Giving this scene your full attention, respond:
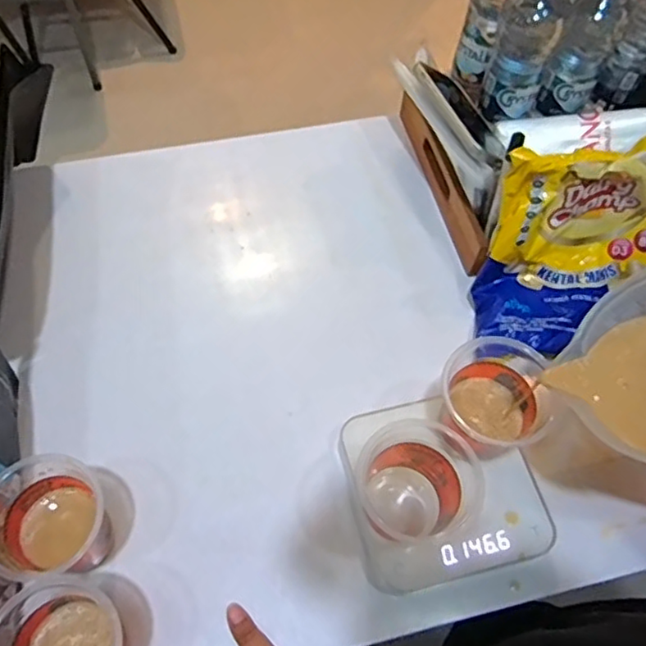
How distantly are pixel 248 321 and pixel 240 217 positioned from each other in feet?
0.459

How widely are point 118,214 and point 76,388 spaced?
8.71 inches

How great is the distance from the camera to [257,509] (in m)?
0.541

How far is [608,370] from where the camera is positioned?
0.438 metres

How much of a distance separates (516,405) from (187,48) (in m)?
2.135

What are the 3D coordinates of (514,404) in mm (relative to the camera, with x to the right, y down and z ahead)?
(166, 71, 521)

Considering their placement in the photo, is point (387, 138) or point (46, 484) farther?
point (387, 138)

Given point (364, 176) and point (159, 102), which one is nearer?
point (364, 176)

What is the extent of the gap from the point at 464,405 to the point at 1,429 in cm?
39.7

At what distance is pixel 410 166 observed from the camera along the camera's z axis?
0.762m

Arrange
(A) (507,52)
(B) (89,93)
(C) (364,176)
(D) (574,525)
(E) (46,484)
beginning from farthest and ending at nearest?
(B) (89,93) → (C) (364,176) → (A) (507,52) → (D) (574,525) → (E) (46,484)

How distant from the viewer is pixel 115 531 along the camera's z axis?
0.523 meters

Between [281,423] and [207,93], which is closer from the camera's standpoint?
[281,423]

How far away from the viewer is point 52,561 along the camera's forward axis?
18.74 inches

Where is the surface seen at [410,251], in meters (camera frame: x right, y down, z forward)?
(0.100, -0.082, 0.693)

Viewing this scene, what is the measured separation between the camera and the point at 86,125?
6.951 feet

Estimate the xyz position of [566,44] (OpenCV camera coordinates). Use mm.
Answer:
(243, -277, 617)

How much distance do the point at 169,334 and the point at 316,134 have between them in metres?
0.341

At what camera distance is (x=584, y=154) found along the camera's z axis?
58.6 centimetres

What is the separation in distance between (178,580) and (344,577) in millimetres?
145

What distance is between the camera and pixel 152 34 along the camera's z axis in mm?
2232

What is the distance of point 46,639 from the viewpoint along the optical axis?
0.430 m

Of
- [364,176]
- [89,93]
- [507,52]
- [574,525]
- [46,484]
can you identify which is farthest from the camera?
[89,93]
